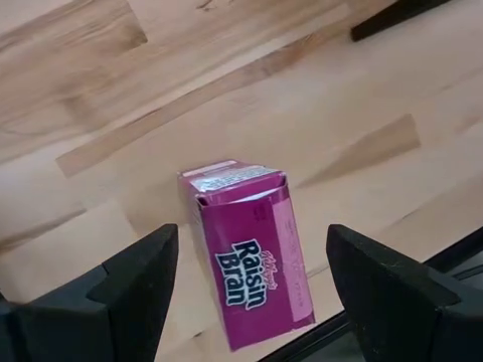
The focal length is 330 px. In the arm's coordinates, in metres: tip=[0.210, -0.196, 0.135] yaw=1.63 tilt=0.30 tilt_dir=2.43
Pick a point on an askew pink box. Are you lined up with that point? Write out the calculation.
Askew pink box: at (237, 196)
Going straight down, the gripper lands at: (234, 217)
Gap right in the picture ≈ 0.002 m
Gap up in the picture ≈ 0.010 m
Picture right, in the arm's axes = (cos(yaw), sin(yaw)) = (cos(1.63), sin(1.63)) = (-0.059, 0.998)
Picture up, in the arm's axes = (-sin(yaw), cos(yaw)) = (-0.998, -0.059)
Move = gap right × picture right + gap up × picture up = 0.002 × (-0.059, 0.998) + 0.010 × (-0.998, -0.059) = (-0.010, 0.001) m
Target = tip + move = (0.210, -0.196) + (-0.010, 0.001) = (0.200, -0.195) m
Length of the move = √((-0.010)² + 0.001²) = 0.010 m
Lined up (within 0.02 m)? 0.010 < 0.02, so yes
